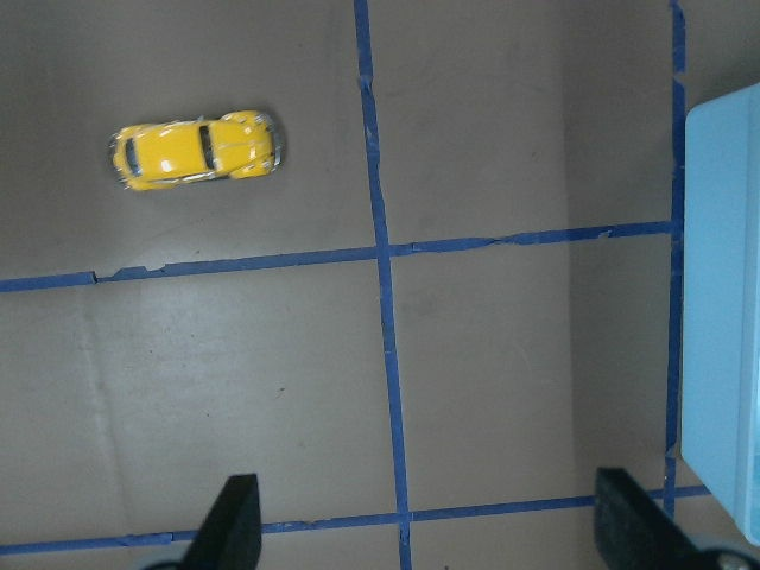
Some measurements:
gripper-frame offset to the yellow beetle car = Left by 18 centimetres; up by 12 centimetres; forward by 26 centimetres.
